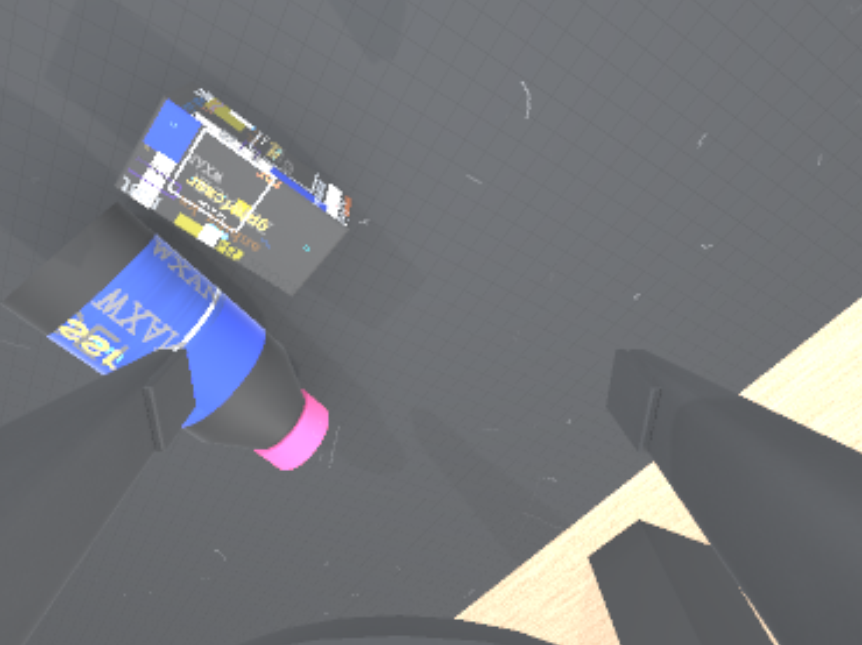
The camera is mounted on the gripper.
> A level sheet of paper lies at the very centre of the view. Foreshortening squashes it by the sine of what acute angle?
53 deg.
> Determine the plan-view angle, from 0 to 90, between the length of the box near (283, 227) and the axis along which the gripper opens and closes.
40 deg.
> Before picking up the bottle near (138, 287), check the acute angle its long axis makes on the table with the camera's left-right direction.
56 deg.
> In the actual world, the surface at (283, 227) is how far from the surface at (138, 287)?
47 mm.
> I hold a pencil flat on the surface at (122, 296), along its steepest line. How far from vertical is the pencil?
48 deg.
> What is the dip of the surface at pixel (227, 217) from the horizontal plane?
0 deg.
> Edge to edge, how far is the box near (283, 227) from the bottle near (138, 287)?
9 mm.
